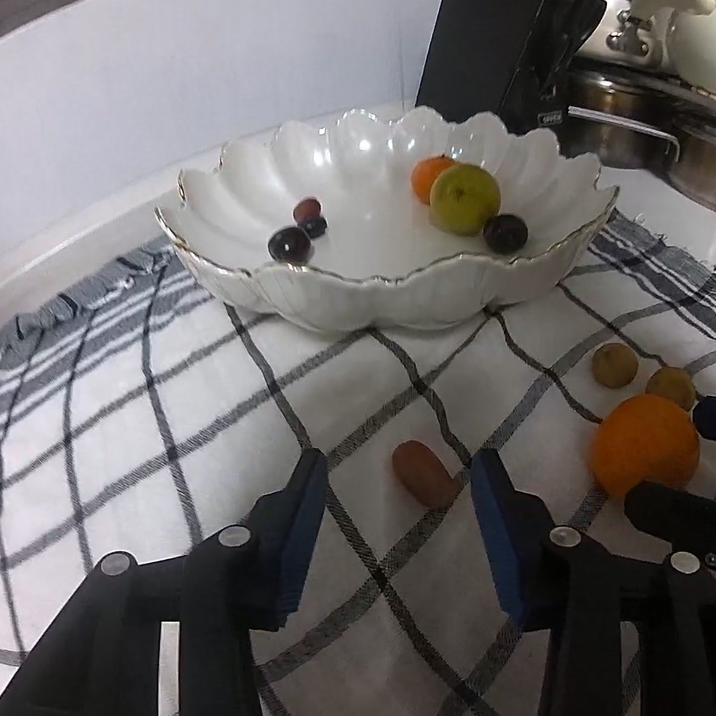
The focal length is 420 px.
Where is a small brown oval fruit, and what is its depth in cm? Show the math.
Pixel: (420, 471)
Edge pixels: (397, 446), (451, 503)
Span in pixels = sqrt((451 - 397)^2 + (503 - 446)^2) = 79 px
Real span ≈ 3.1 cm
Distance from the camera = focal length * real span / span in pixels = 420 * 3.1 / 79 = 16.5 cm
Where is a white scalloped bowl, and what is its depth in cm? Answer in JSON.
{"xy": [382, 266], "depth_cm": 26.1}
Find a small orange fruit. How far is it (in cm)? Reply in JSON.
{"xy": [649, 437], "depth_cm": 13.2}
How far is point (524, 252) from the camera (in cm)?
25.4
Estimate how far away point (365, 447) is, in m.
0.174
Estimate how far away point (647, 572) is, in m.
0.065
